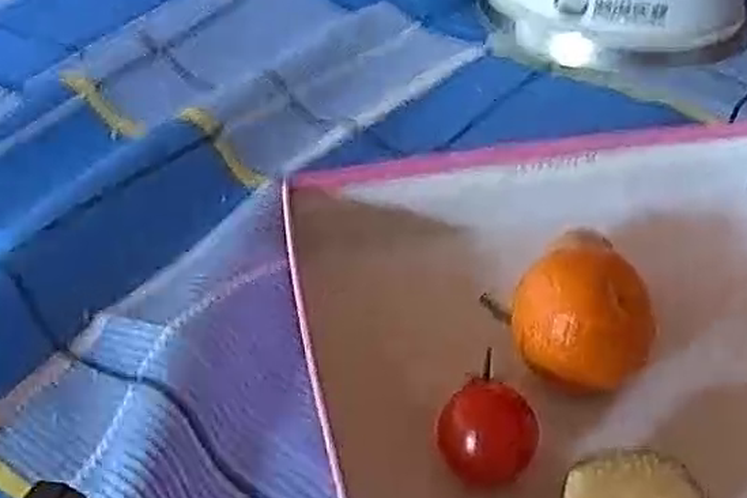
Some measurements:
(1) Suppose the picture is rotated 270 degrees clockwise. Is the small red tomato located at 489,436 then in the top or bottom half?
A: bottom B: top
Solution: B
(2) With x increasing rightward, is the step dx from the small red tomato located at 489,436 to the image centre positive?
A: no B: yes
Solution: A
